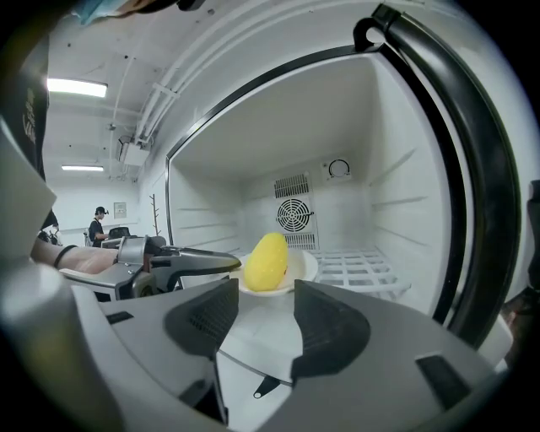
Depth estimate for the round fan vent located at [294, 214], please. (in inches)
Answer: 12.1 in
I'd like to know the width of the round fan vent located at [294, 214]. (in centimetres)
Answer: 8.3 cm
